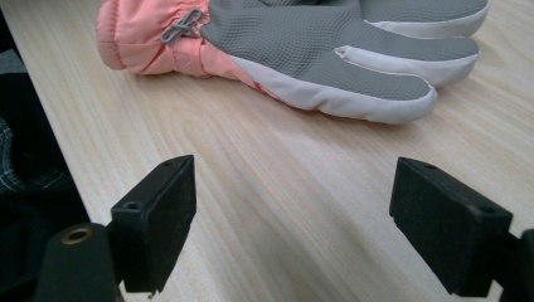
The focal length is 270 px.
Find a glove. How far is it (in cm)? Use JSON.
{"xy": [314, 54], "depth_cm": 14.6}
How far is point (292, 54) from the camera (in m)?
0.144
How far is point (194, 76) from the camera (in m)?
0.174
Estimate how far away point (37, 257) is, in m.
0.216
